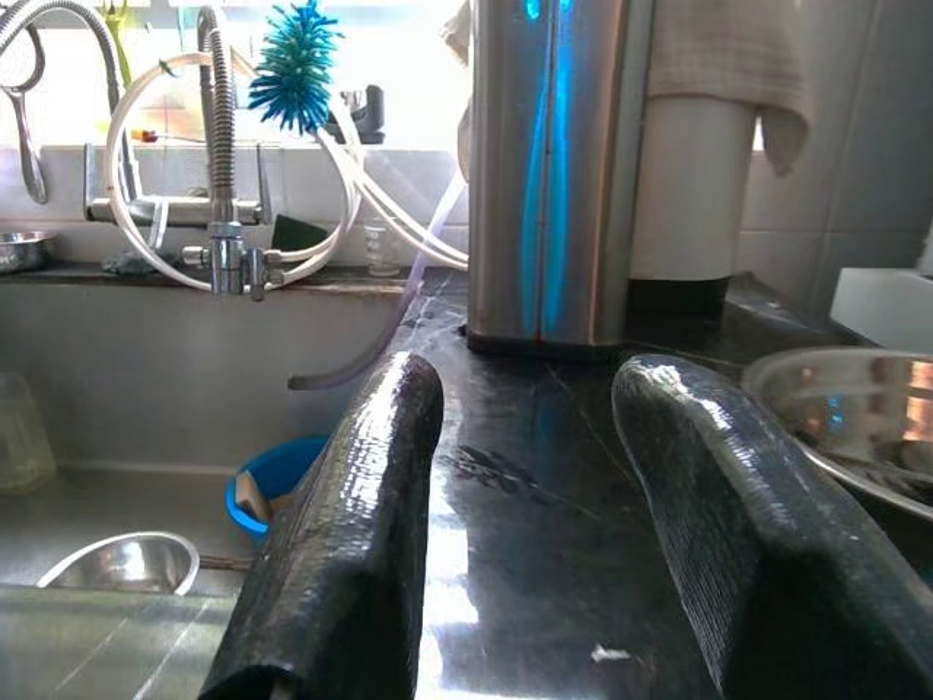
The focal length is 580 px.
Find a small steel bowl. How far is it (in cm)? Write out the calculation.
Location: (124, 560)
Edge pixels: (68, 557), (199, 565)
Size in the image = sqrt((199 - 68)**2 + (565 - 557)**2) = 131 px
Real size ~ 12.0 cm
Depth = focal length * real size / size in the image = 580 * 12.0 / 131 = 53.1 cm
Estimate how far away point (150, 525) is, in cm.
58.9
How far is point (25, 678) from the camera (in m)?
0.159
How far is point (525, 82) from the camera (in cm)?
34.0
